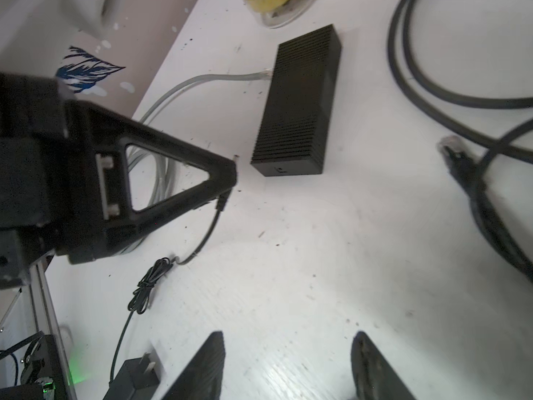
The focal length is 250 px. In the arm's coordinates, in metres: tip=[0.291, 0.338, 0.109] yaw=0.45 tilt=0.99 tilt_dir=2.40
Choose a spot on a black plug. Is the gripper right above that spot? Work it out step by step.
Black plug: pixel (135, 383)
Spot straight below the gripper: (354, 334)
Offset right in the picture ≈ -0.207 m
Offset up in the picture ≈ -0.041 m
Picture right, in the arm's axes = (cos(yaw), sin(yaw)) = (cos(0.45), sin(0.45)) = (0.900, 0.435)
Picture up, in the arm's axes = (-sin(yaw), cos(yaw)) = (-0.435, 0.900)
Move = offset right × picture right + offset up × picture up = -0.207 × (0.900, 0.435) + (-0.041) × (-0.435, 0.900) = (-0.168, -0.127) m
New position = tip + move = (0.291, 0.338) + (-0.168, -0.127) = (0.123, 0.211) m
Distance to move = √((-0.168)² + (-0.127)²) = 0.211 m
Lined up (within 0.02 m)? 0.211 ≥ 0.02, so no
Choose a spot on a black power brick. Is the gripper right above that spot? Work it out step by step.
Black power brick: pixel (292, 138)
Spot straight below the gripper: (354, 334)
Offset right in the picture ≈ -0.030 m
Offset up in the picture ≈ 0.148 m
Picture right, in the arm's axes = (cos(yaw), sin(yaw)) = (cos(0.45), sin(0.45)) = (0.900, 0.435)
Picture up, in the arm's axes = (-sin(yaw), cos(yaw)) = (-0.435, 0.900)
Move = offset right × picture right + offset up × picture up = -0.030 × (0.900, 0.435) + 0.148 × (-0.435, 0.900) = (-0.091, 0.120) m
New position = tip + move = (0.291, 0.338) + (-0.091, 0.120) = (0.200, 0.458) m
Distance to move = √((-0.091)² + 0.120²) = 0.151 m
Lined up (within 0.02 m)? 0.151 ≥ 0.02, so no
